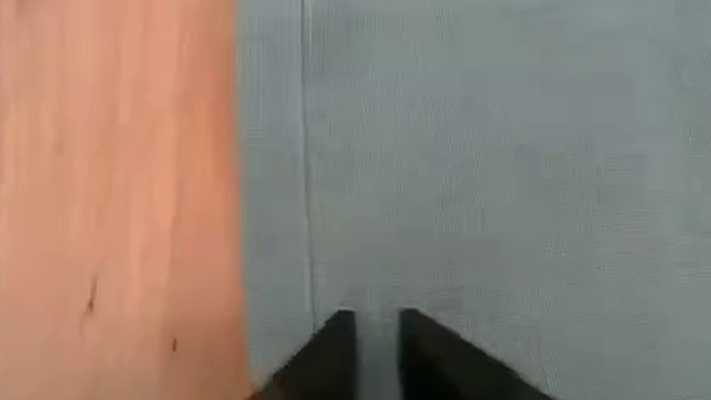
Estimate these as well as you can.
Does the cloth located at column 526, row 136 sit beyond the 3 in mark from the camera? Yes or no?
Answer: yes
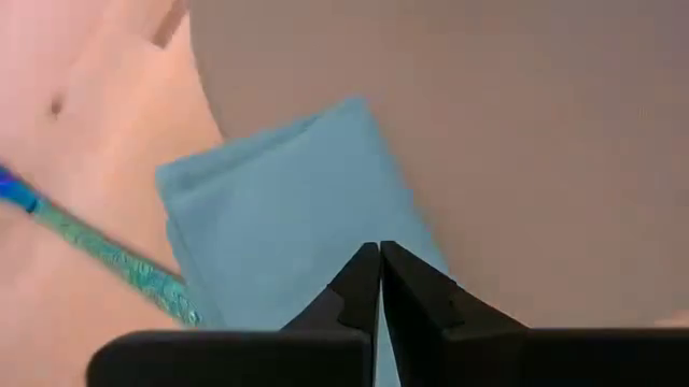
Does the teal napkin located at column 286, row 210 sit beyond the 3.2 in mark from the camera? Yes or no?
Answer: yes
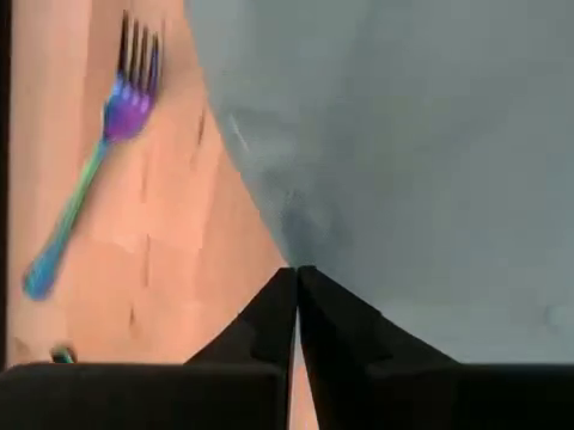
Does the rainbow fork located at column 98, row 151 sit beyond the 12 in mark from the camera? Yes or no?
Answer: no
